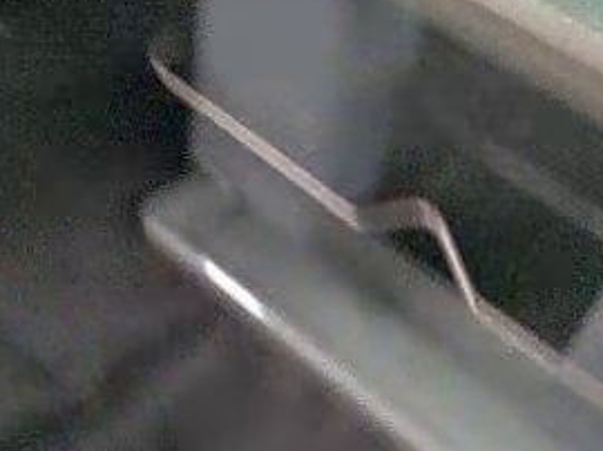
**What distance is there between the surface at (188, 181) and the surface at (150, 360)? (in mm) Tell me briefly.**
About 84 millimetres.

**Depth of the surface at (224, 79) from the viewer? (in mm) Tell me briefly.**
I'd say 292 millimetres.

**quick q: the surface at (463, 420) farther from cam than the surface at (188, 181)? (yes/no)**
no

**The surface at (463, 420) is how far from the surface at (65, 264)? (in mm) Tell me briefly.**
Just about 161 millimetres.

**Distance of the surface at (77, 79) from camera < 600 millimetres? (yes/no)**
yes

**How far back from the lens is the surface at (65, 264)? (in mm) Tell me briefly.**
Depth: 339 millimetres.

